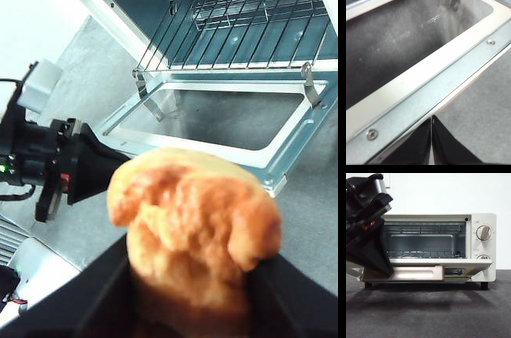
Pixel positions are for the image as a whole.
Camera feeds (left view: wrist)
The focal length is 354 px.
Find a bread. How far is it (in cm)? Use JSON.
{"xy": [193, 229], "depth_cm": 8.3}
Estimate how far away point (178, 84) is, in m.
0.511
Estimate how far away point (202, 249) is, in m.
0.084
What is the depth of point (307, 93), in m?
0.351
